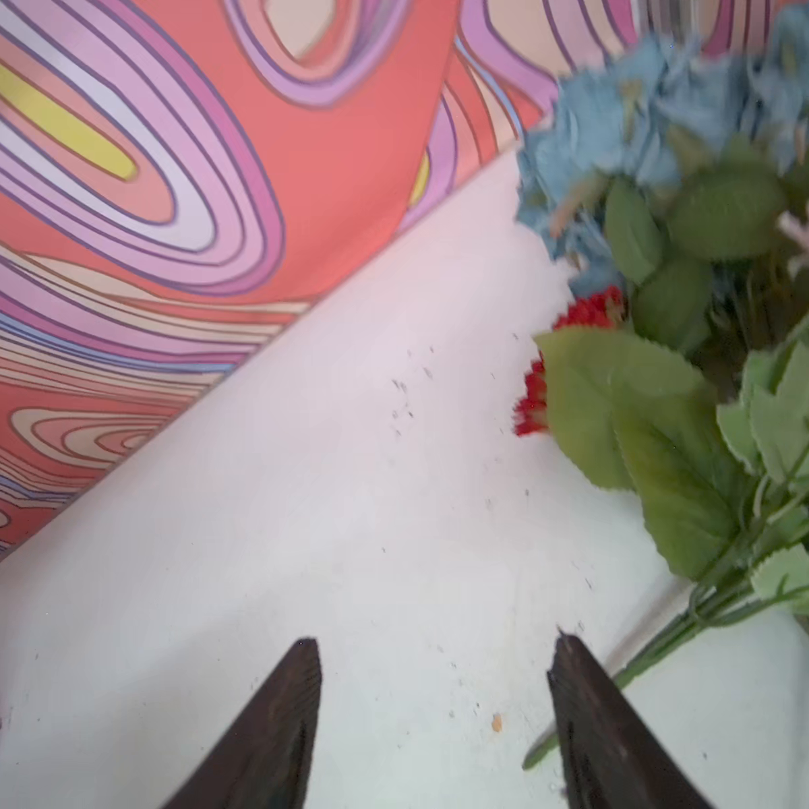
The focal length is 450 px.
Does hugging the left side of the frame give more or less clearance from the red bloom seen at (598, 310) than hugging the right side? more
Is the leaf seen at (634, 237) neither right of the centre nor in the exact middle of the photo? no
